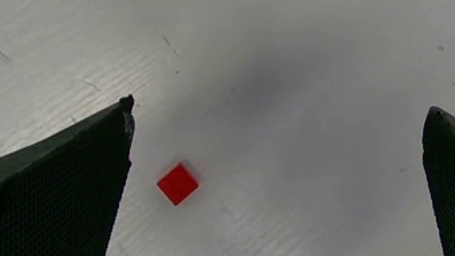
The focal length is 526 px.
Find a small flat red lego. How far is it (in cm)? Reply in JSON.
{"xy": [177, 183], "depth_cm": 28.0}
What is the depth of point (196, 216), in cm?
28.5
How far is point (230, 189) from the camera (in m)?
0.290
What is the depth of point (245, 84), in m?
0.296
